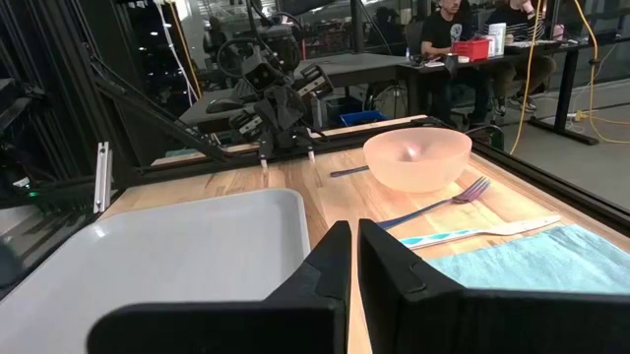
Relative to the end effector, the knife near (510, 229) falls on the right.
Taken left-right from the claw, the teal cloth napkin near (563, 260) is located 23.6 cm to the right.
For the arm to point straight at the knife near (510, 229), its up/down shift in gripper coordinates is 14.0 cm down.
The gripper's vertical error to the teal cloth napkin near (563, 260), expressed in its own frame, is 13.5 cm down.
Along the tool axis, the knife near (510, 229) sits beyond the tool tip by 24.5 cm.
